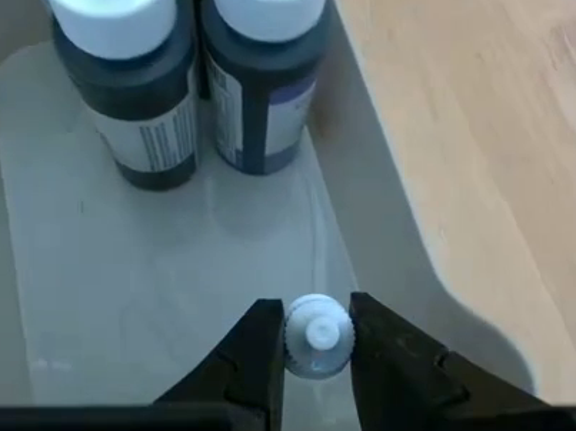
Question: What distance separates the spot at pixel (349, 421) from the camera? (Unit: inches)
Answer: 6.6 in

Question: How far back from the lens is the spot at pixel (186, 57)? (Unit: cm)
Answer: 12.2 cm

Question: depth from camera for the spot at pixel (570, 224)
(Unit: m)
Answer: 0.207 m

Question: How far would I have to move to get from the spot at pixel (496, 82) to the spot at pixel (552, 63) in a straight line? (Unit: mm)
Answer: 33 mm

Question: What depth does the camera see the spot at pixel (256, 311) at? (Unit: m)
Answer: 0.093 m

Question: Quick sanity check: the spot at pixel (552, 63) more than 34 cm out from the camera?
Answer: no

